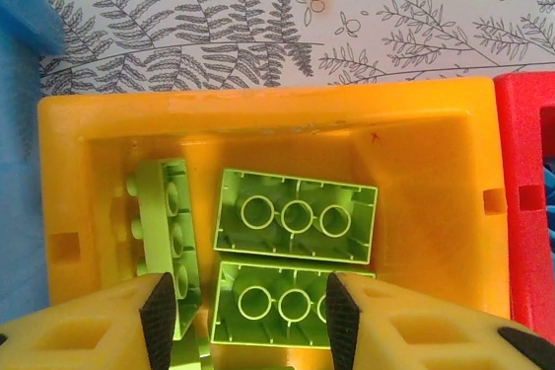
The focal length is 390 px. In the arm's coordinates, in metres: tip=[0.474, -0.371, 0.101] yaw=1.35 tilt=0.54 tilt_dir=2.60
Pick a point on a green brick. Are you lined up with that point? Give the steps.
Green brick: at (269, 298)
Spot straight below the gripper: (222, 248)
Gap right in the picture ≈ 0.018 m
Gap up in the picture ≈ -0.020 m
Picture right, in the arm's axes = (cos(yaw), sin(yaw)) = (cos(1.35), sin(1.35)) = (0.219, 0.976)
Picture up, in the arm's axes = (-sin(yaw), cos(yaw)) = (-0.976, 0.219)
Move = gap right × picture right + gap up × picture up = 0.018 × (0.219, 0.976) + (-0.020) × (-0.976, 0.219) = (0.023, 0.013) m
Target = tip + move = (0.474, -0.371) + (0.023, 0.013) = (0.497, -0.358) m
Length of the move = √(0.023² + 0.013²) = 0.026 m
Lined up (within 0.02 m)? 0.026 ≥ 0.02, so no
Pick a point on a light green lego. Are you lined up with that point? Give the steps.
Light green lego: at (271, 214)
Spot straight below the gripper: (222, 248)
Gap right in the picture ≈ 0.019 m
Gap up in the picture ≈ 0.013 m
Picture right, in the arm's axes = (cos(yaw), sin(yaw)) = (cos(1.35), sin(1.35)) = (0.219, 0.976)
Picture up, in the arm's axes = (-sin(yaw), cos(yaw)) = (-0.976, 0.219)
Move = gap right × picture right + gap up × picture up = 0.019 × (0.219, 0.976) + 0.013 × (-0.976, 0.219) = (-0.009, 0.021) m
Target = tip + move = (0.474, -0.371) + (-0.009, 0.021) = (0.465, -0.350) m
Length of the move = √((-0.009)² + 0.021²) = 0.023 m
Lined up (within 0.02 m)? 0.023 ≥ 0.02, so no
